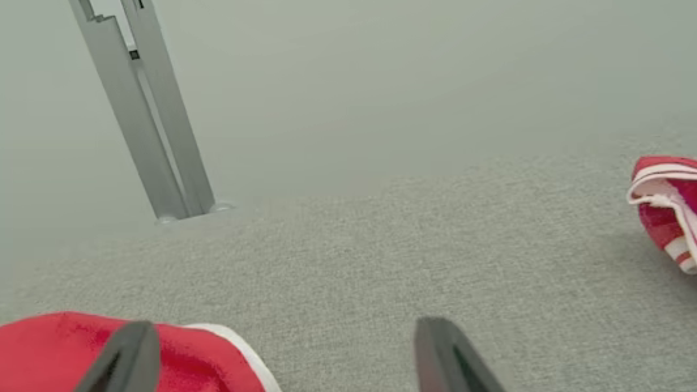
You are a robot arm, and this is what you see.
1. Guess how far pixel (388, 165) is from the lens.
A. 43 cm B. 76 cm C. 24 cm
B.
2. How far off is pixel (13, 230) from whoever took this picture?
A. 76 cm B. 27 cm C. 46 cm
A.
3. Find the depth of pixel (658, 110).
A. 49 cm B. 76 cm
B.
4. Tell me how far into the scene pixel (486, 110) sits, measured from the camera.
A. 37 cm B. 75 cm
B.
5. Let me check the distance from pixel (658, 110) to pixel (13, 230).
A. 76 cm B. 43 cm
A.
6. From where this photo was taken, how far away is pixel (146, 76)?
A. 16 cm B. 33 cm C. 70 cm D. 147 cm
C.
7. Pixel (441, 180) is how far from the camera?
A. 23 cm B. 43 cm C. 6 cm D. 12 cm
B.
